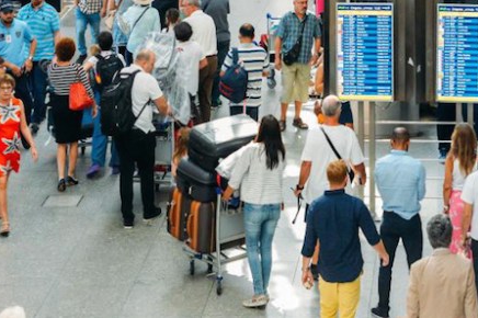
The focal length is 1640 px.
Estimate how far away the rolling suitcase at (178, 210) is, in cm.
1153.1
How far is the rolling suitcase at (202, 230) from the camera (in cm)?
1137.5
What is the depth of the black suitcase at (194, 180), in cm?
1140.6
